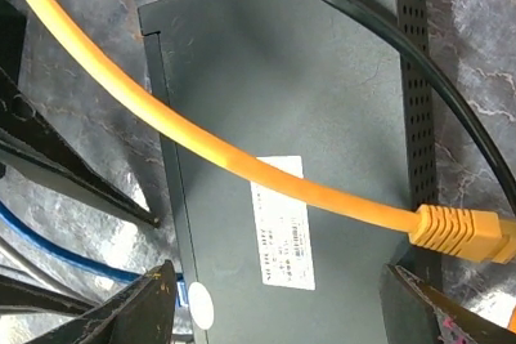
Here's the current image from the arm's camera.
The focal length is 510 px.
With a horizontal ruler's zero at the left edge of the photo, which has the larger reading, the loose yellow plug at (462, 231) or the switch at (301, 119)?
the loose yellow plug
If the goal is to get the loose yellow plug at (462, 231) nearer the photo's vertical midline, should I tap its left or right side?
right
